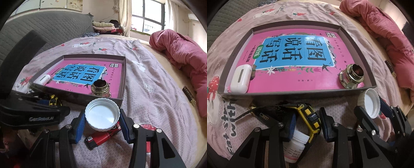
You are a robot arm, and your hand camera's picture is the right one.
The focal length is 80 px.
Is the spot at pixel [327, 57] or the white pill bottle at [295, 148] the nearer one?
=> the white pill bottle at [295, 148]
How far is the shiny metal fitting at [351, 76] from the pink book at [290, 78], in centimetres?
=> 10.1 cm
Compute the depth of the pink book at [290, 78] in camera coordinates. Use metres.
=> 0.129 m
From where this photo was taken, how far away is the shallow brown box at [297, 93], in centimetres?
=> 9.1 cm
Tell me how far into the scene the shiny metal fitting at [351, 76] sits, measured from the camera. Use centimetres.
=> 11.2 cm
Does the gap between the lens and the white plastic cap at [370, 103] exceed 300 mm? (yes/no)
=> no
